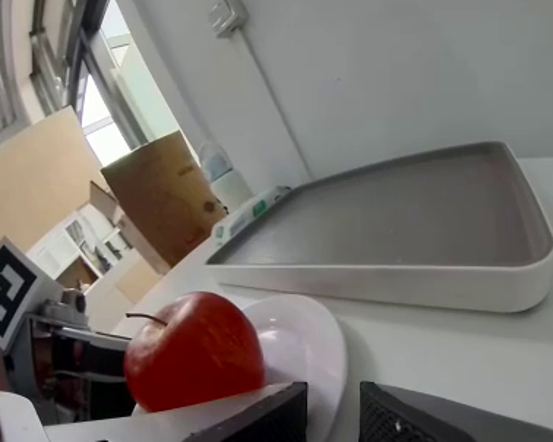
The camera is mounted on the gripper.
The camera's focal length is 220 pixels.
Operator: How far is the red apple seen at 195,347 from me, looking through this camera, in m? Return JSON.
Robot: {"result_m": 0.107}
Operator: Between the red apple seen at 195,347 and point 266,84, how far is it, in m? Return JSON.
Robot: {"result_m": 0.609}
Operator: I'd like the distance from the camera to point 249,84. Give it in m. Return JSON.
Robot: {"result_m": 0.579}
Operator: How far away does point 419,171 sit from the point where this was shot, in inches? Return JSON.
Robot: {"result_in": 10.5}
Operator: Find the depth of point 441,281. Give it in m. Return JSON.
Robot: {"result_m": 0.091}
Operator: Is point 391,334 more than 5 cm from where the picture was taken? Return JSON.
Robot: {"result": true}
